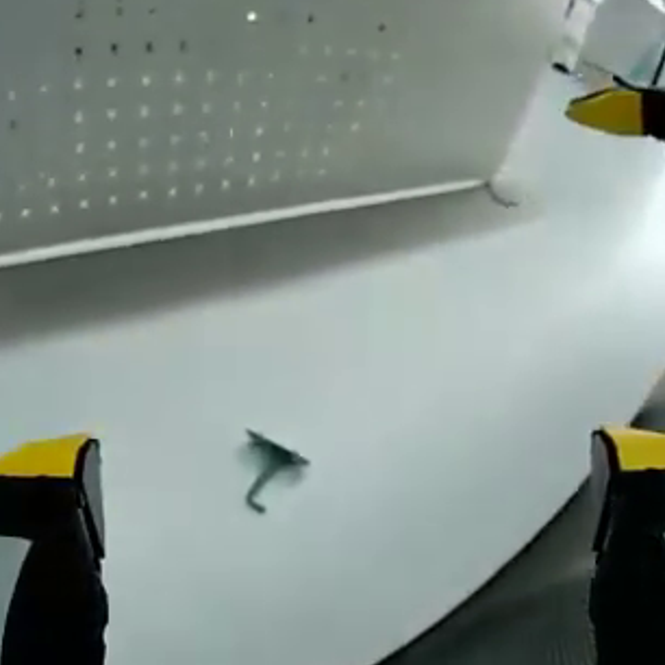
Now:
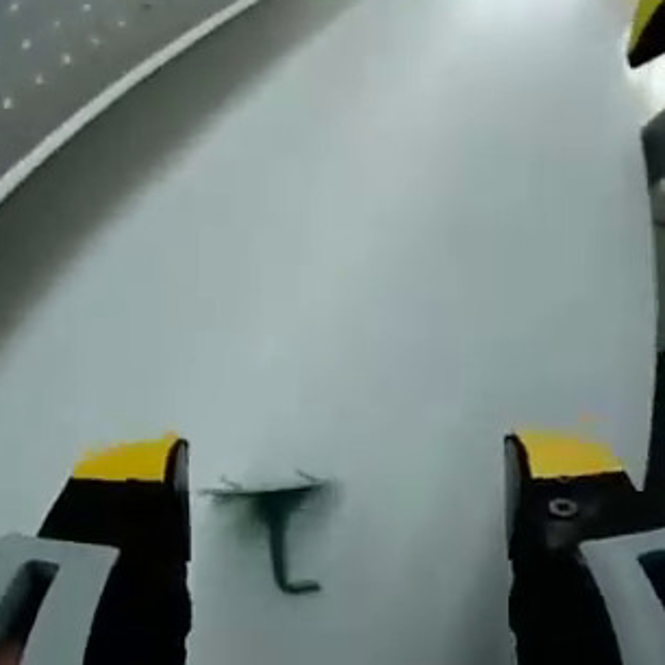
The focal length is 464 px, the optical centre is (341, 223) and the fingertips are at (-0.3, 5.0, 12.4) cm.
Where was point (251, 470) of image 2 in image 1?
[276, 437]
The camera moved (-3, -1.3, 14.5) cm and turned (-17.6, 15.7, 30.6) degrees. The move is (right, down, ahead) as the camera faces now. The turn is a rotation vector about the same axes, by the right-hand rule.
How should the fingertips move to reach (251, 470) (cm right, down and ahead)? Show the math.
Match in image 1: (276, 437)
Lens distortion: large, but it mostly cancels out here
Corrected for the turn = (276, 437) rotated by (17.6, -15.7, -30.6) degrees = (236, 327)
Parallax in y = 327 - 470 = -143 px
Pixels from centre = 327 - 223 = 104 px
Depth = (focal length * move down - pixels from centre * move ahead) / parallax = (464 * (-1.3) - 104 * 14.5) / (-143) = (-603.2 - 1508) / (-143) = -2111.2 / (-143) = 14.8 cm
Right of the camera ~ -3.3 cm
Down from the camera ~ 8.9 cm
Offset = (right, down, depth) - fingertips = (-3.3, 8.9, 14.8) - (-0.3, 5.0, 12.4) = (-3.0, 3.9, 2.4) cm
If I closed now, would that point be between the fingertips? no
